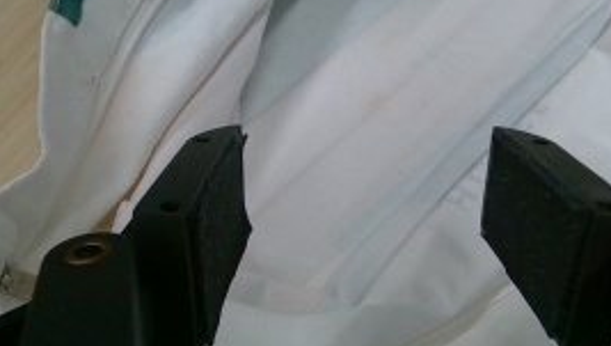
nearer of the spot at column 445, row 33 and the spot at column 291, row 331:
the spot at column 291, row 331
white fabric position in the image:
column 399, row 97
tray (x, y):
not in view
